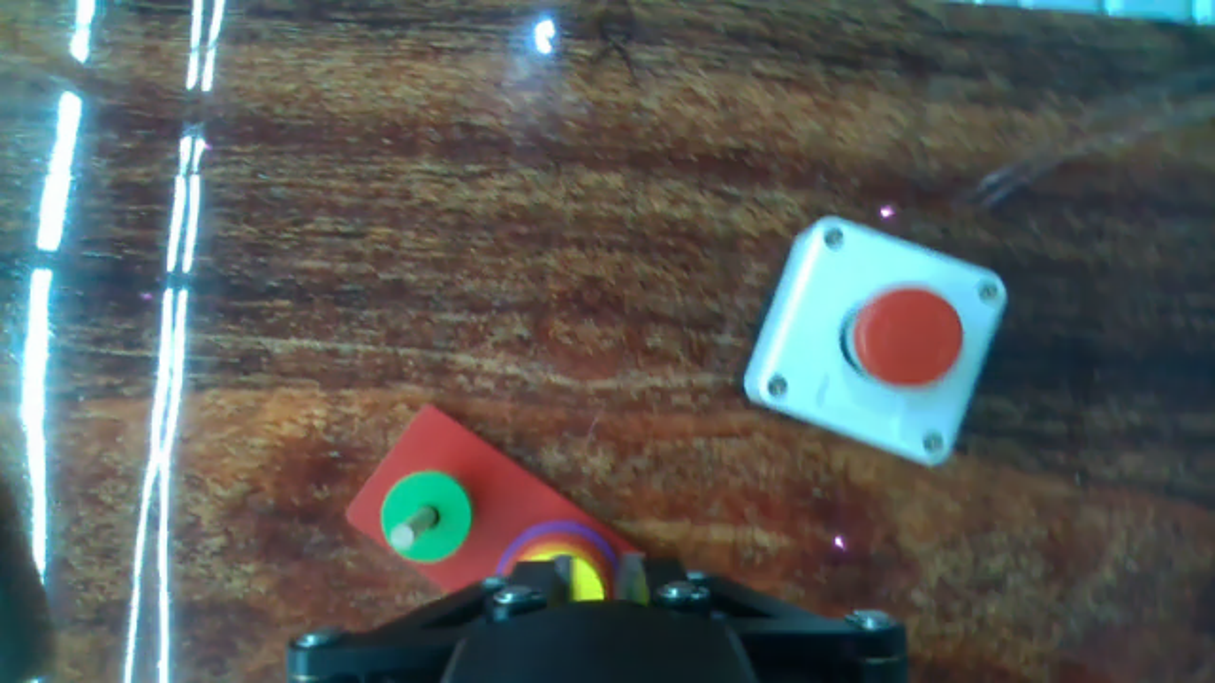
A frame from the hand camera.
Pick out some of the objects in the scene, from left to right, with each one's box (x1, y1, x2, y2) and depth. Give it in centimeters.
- red peg board: [347, 406, 636, 592], 35.3 cm
- green ring: [382, 471, 473, 563], 32.3 cm
- white box red button: [744, 216, 1006, 465], 27.1 cm

